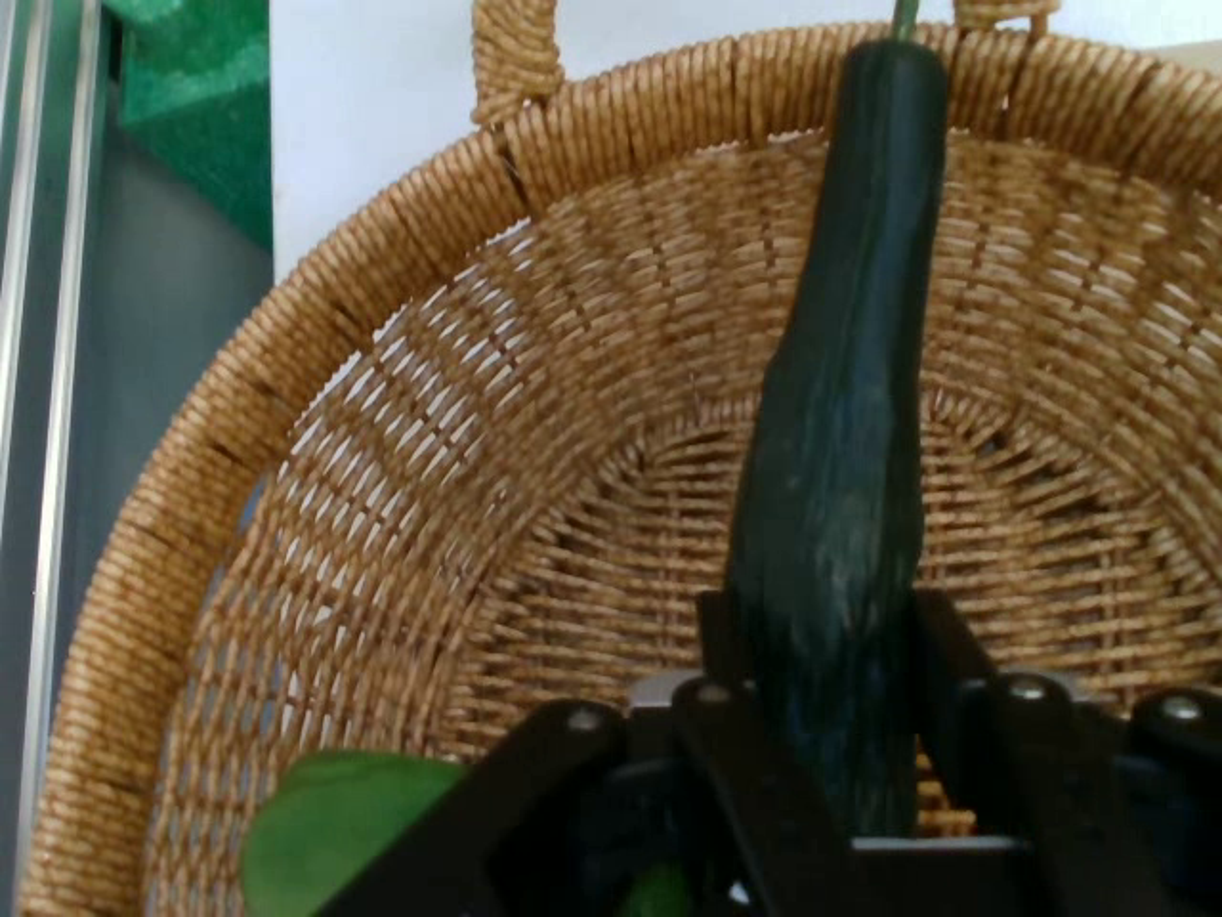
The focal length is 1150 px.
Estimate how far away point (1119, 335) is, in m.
0.236
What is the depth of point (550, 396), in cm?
27.2
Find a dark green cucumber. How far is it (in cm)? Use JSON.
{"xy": [842, 516], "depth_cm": 17.2}
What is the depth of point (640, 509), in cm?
27.2
